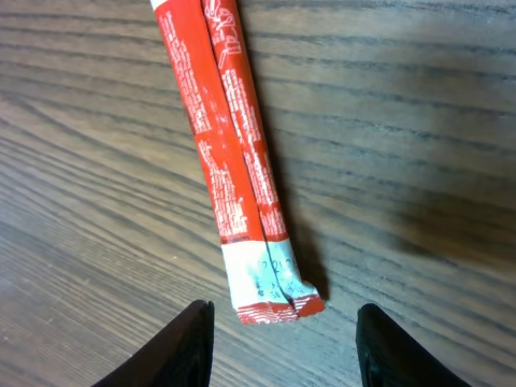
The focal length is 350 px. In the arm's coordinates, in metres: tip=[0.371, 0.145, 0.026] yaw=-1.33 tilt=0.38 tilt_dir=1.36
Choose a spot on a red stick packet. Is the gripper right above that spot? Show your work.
Red stick packet: pixel (273, 299)
Spot straight below the gripper: (319, 266)
Error right in the image ≈ -0.013 m
Error up in the image ≈ -0.009 m
Image right, in the arm's axes = (cos(yaw), sin(yaw)) = (cos(-1.33), sin(-1.33)) = (0.238, -0.971)
Image up, in the arm's axes = (-sin(yaw), cos(yaw)) = (0.971, 0.238)
Move = error right · image right + error up · image up = -0.013 · (0.238, -0.971) + (-0.009) · (0.971, 0.238) = (-0.012, 0.010) m
Target = tip + move = (0.371, 0.145) + (-0.012, 0.010) = (0.359, 0.155) m
Length of the move = √((-0.012)² + 0.010²) = 0.016 m
Lined up (within 0.02 m)? 0.016 < 0.02, so yes
